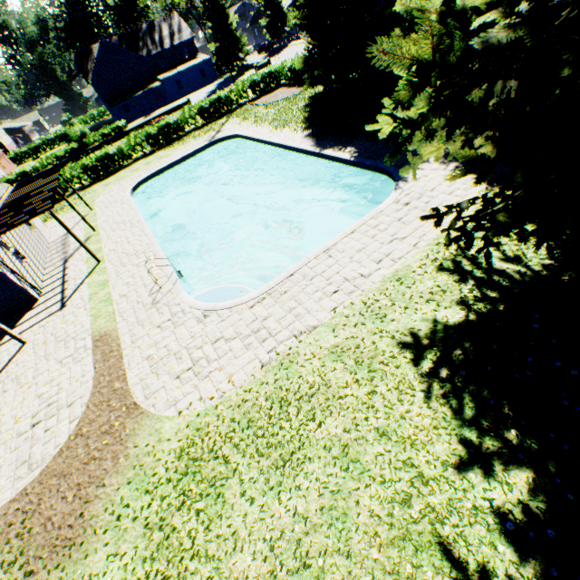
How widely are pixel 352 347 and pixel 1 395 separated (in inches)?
468

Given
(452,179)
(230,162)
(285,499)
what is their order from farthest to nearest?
(230,162) → (285,499) → (452,179)

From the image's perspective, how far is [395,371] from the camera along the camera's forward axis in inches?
248

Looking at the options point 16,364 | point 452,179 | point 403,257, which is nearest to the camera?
point 452,179

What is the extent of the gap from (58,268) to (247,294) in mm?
12985

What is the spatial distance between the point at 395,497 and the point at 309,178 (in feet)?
56.6

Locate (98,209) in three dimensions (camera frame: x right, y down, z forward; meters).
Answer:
(-14.03, -5.87, 21.23)

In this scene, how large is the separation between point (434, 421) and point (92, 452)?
798cm

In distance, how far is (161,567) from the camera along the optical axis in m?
5.16

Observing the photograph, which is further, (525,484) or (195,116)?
(195,116)

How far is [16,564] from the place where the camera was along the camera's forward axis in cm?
595

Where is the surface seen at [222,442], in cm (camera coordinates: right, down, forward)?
(-149, 336, 638)

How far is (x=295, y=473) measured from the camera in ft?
18.1

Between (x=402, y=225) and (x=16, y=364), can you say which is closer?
(x=402, y=225)

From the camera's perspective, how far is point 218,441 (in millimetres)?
6387

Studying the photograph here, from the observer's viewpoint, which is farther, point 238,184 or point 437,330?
point 238,184

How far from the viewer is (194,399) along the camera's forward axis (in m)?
7.38

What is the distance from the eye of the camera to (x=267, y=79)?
1276 inches

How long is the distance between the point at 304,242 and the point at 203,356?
799 centimetres

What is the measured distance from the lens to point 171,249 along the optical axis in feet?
62.3

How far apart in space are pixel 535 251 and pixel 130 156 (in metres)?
32.7

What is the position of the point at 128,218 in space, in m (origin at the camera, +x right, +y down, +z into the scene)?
(-10.02, -4.41, 17.97)

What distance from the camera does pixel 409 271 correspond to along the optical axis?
8094mm
